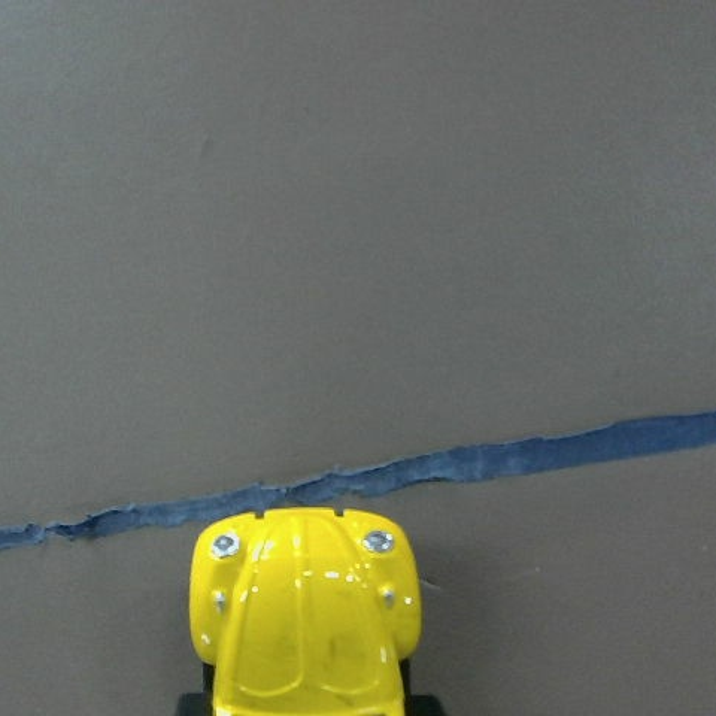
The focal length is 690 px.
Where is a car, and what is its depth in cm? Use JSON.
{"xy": [306, 592], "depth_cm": 13.4}
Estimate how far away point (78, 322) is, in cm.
20.2
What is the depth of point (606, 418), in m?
0.18
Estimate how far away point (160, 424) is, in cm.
19.3
